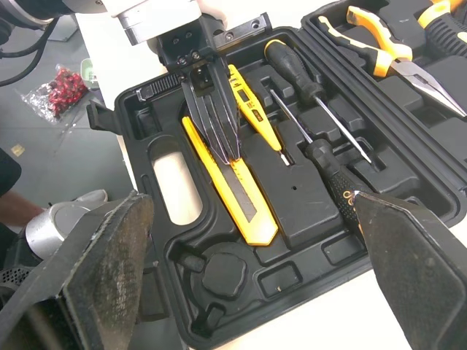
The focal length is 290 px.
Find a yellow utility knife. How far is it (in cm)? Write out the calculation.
Position in the image: (241, 195)
Opposite edges: (215, 186), (247, 169)
Apparent size = sqrt((247 - 215)^2 + (186 - 169)^2) = 36 px
Real size: about 2.7 cm
Depth = focal length * real size / apparent size = 290 * 2.7 / 36 = 21.8 cm
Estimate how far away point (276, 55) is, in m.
0.264
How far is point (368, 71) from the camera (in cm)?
24.3
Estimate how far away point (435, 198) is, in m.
0.180
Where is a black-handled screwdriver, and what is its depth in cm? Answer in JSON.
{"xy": [281, 56], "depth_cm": 26.1}
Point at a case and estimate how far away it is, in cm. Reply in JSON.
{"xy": [222, 286], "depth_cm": 18.0}
